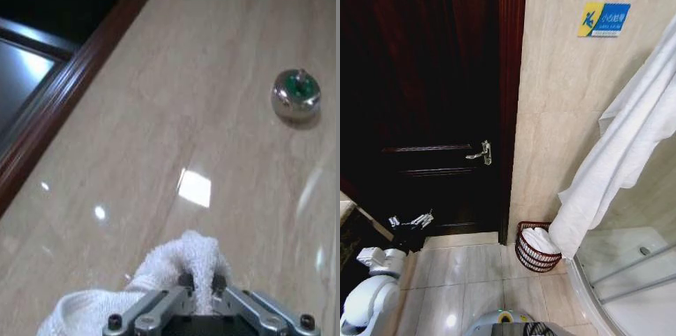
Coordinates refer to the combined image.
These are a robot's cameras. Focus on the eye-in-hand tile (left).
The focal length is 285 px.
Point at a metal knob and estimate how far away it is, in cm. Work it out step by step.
Position in the image: (296, 93)
Opposite edges: (271, 95), (320, 95)
Size in pixels = 320 − 271 = 49 px
True size ≈ 8.9 cm
Depth = focal length × true size ÷ size in pixels = 285 × 8.9 ÷ 49 = 51.8 cm
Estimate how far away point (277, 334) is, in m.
0.128
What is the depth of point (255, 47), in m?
0.643
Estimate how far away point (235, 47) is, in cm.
64.3
